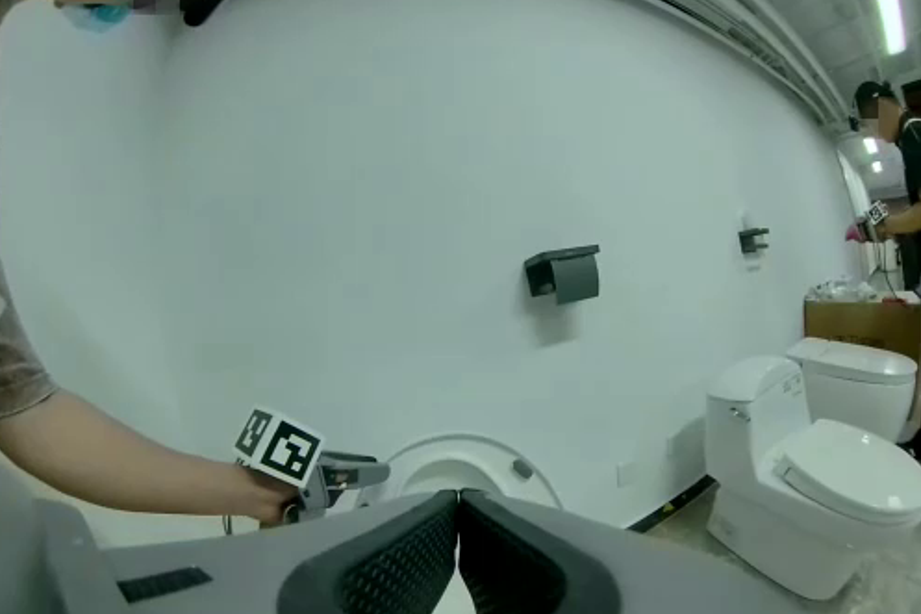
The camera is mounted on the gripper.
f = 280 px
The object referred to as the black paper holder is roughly 0.183 m long.
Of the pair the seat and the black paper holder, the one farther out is the black paper holder.
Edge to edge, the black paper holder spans 0.129 m.
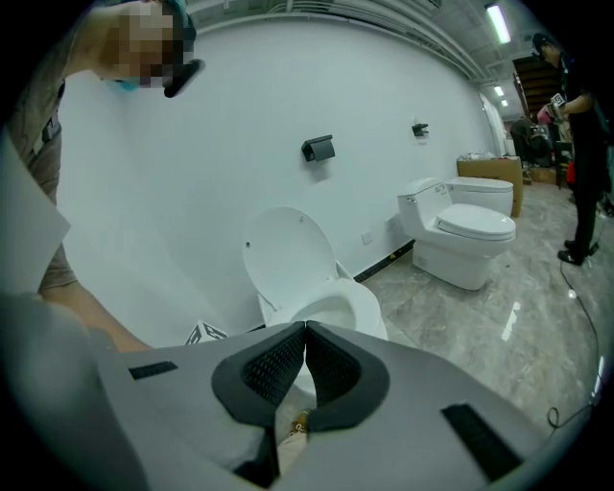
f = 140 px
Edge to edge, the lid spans 0.364 m.
